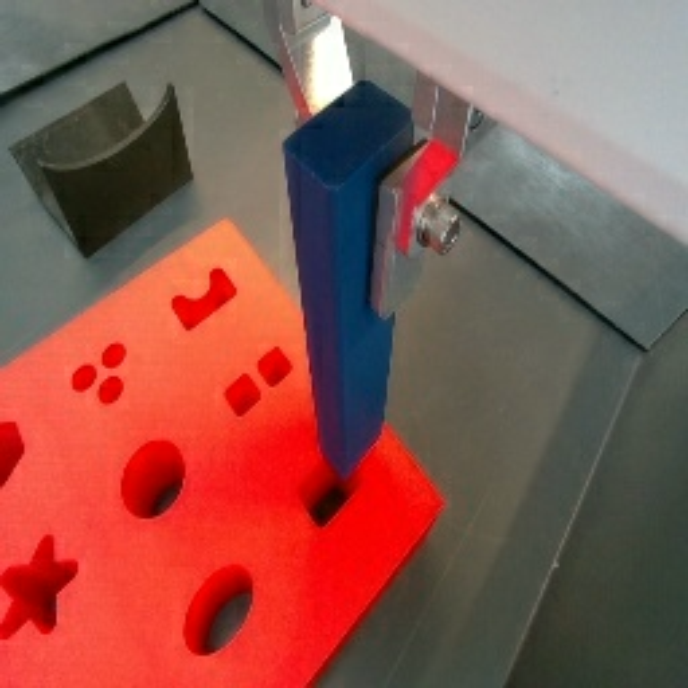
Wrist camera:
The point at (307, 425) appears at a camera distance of 25.9 centimeters.
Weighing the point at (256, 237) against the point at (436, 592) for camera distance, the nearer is the point at (436, 592).
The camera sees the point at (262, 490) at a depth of 24.0 centimeters.
